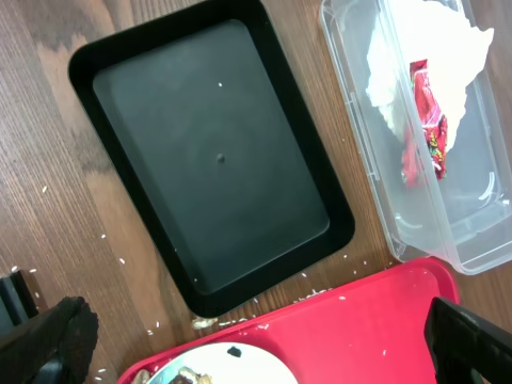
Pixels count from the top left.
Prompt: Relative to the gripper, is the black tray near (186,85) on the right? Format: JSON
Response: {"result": false}

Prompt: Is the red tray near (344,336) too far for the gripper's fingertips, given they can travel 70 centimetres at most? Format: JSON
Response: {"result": false}

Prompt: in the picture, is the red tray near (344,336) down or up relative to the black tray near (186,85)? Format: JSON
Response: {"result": "down"}

